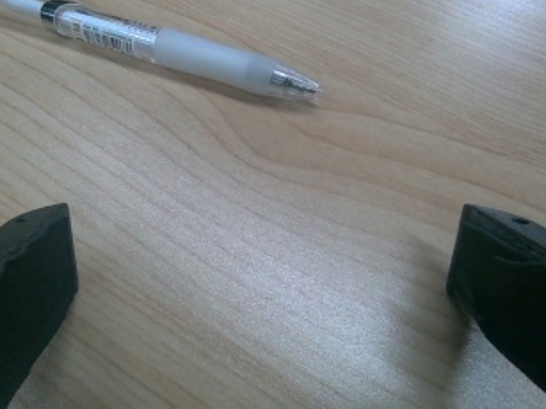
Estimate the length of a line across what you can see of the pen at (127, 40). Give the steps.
Actual span ≈ 1.1 cm
Edge pixels: (124, 54), (133, 22)
Span in pixels = √((133 - 124)² + (54 - 22)²) = 33 px
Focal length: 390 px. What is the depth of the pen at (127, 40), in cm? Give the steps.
Distance from the camera = focal length × actual span / span in pixels = 390 × 1.1 / 33 = 13.0 cm
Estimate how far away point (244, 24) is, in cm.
13.9
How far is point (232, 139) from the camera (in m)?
0.117
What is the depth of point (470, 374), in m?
0.088
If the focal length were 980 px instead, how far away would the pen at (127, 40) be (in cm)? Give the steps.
Distance from the camera = focal length × actual span / span in pixels = 980 × 1.1 / 33 = 32.7 cm
